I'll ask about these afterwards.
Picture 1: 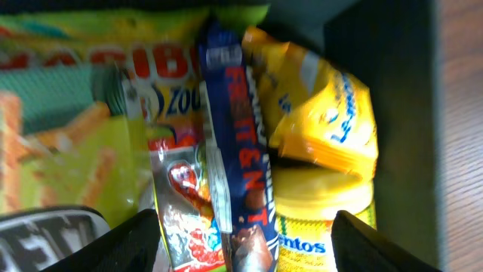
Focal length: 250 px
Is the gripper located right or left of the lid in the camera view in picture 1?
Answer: Left.
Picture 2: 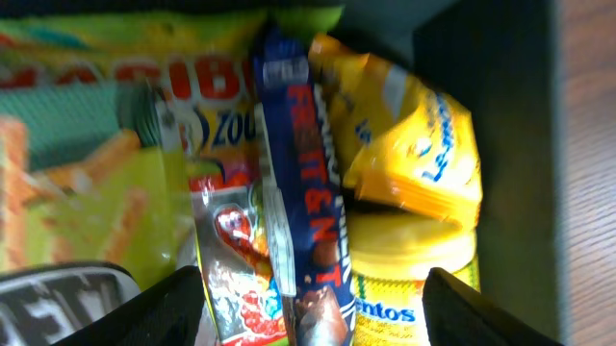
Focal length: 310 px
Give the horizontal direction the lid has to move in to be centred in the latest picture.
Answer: Left.
